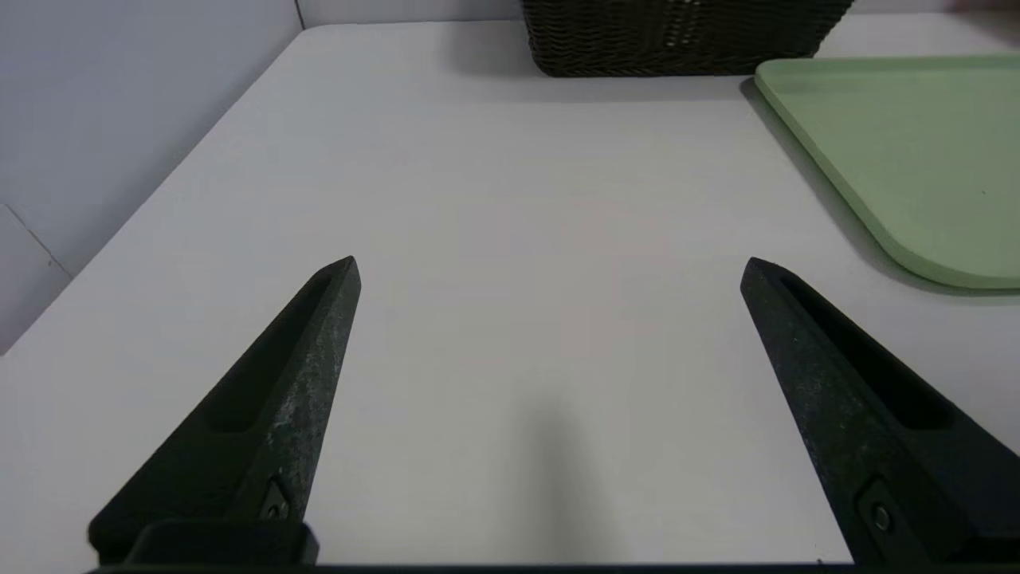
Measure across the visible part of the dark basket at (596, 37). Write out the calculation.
Actual size ≈ 23.6 cm
Edges: (530, 38), (823, 38)
Size in the image = 823 − 530 = 293 px
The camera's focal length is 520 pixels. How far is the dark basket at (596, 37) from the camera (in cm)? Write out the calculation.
Distance = focal length × actual size / size in the image = 520 × 23.6 / 293 = 41.9 cm
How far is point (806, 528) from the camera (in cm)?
17.2
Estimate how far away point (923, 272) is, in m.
0.246
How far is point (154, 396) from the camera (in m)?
0.219
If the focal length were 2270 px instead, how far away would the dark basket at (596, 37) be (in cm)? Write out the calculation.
Distance = focal length × actual size / size in the image = 2270 × 23.6 / 293 = 182.8 cm
